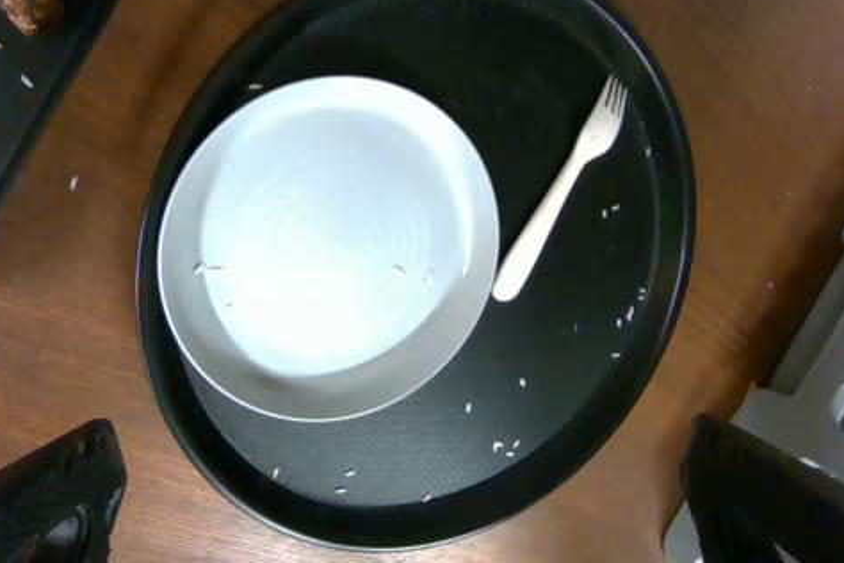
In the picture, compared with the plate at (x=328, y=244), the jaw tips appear lower.
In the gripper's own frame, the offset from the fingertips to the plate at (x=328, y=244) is 45 mm left, 70 mm down and 218 mm forward.
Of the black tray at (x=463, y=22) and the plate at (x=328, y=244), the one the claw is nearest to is the plate.
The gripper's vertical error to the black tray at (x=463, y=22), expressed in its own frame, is 41 mm up.
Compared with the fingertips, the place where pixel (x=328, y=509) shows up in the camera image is lower.
